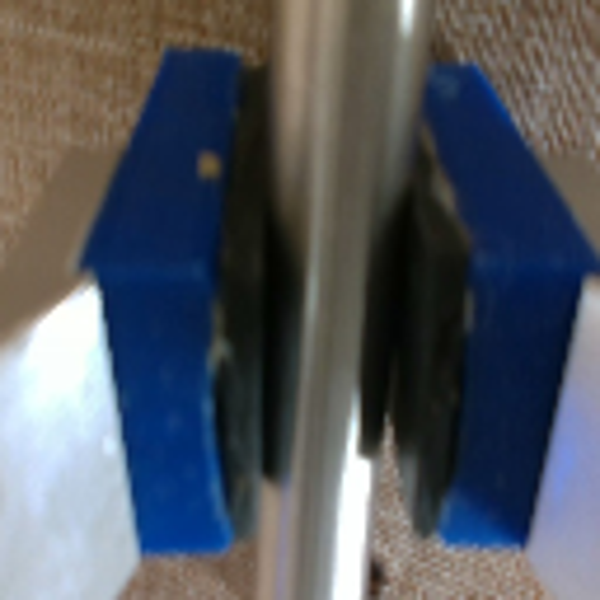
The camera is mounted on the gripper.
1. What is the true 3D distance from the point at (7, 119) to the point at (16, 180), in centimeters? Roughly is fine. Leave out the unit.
2
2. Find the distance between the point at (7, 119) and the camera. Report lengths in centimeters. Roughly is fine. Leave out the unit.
25
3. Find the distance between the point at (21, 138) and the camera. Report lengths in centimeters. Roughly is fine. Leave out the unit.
25
